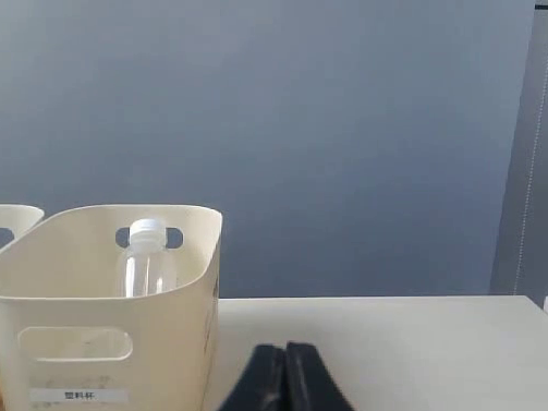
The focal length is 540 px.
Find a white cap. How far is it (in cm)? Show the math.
Pixel: (145, 229)
Endpoints: (129, 229), (166, 233)
Apparent size = √((166 - 129)² + (233 - 229)²) = 37 px
True size ≈ 4.0 cm
Depth = focal length · true size / apparent size = 540 · 4.0 / 37 = 58.4 cm
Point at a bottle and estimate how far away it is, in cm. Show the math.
Pixel: (145, 273)
Endpoints: (120, 258), (172, 258)
Apparent size = 172 - 120 = 52 px
True size ≈ 5.9 cm
Depth = focal length · true size / apparent size = 540 · 5.9 / 52 = 61.3 cm
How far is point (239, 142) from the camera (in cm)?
91.8
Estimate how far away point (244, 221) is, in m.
0.97
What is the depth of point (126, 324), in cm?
38.6
